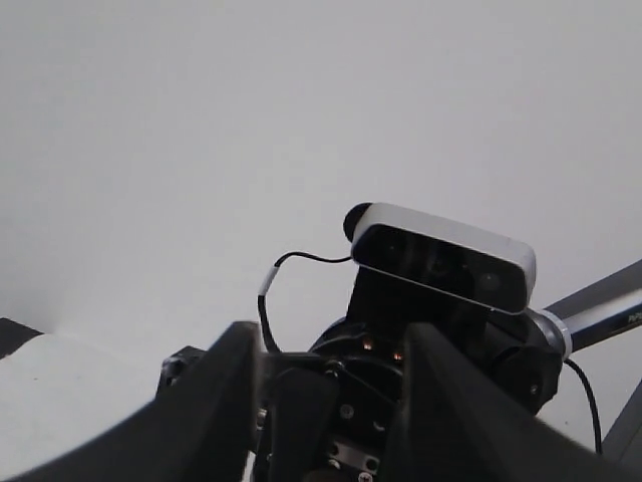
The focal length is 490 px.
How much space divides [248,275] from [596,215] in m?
0.472

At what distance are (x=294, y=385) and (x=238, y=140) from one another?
0.528 meters

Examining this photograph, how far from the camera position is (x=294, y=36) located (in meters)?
0.635

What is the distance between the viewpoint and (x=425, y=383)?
0.098m

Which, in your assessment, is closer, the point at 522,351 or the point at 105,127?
the point at 522,351

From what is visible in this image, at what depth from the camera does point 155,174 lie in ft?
2.242

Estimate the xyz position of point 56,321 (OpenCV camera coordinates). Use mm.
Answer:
(-390, 150, 735)

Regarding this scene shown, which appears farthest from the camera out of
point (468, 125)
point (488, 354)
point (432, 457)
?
point (468, 125)

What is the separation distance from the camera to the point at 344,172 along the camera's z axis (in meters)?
0.665

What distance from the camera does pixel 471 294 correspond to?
0.667 feet

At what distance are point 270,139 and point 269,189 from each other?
0.223 ft

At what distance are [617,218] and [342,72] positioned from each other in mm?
403

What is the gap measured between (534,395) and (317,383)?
0.169 metres

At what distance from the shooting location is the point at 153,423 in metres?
0.073

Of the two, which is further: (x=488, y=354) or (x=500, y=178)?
(x=500, y=178)

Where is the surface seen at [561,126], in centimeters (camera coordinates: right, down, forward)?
(30.2, -11.8, 63.2)

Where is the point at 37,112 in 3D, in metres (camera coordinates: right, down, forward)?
(-0.384, -0.144, 0.677)

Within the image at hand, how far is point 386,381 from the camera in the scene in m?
0.192

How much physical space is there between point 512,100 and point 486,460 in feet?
2.074

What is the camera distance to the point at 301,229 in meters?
0.685

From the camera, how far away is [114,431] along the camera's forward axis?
7.1 cm

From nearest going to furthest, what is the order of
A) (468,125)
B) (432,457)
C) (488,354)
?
(432,457)
(488,354)
(468,125)

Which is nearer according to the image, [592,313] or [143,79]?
[592,313]
